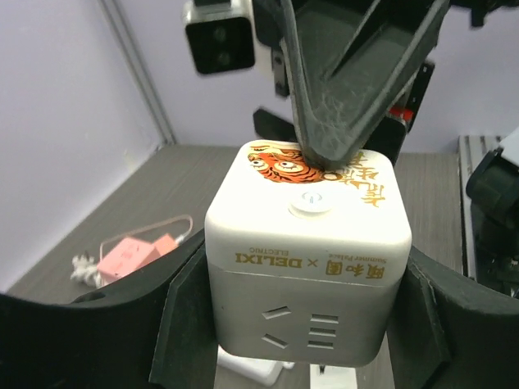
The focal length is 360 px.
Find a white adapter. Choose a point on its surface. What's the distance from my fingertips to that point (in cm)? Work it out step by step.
Where the fingertips would meet: pixel (305, 237), depth ≈ 14.9 cm
White adapter: pixel (309, 233), depth ≈ 8.8 cm
Forward = object depth − fingertip depth = 8.8 − 14.9 = -6.1 cm
Right of the fingertips ≈ 0.2 cm
Down from the fingertips ≈ -0.8 cm
Straight-line distance = √(forward² + right² + down²) = √((-6.1)² + 0.2² + (-0.8)²) = 6.2 cm
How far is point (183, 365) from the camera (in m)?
0.09
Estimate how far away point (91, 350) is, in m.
0.05
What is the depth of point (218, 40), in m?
0.22
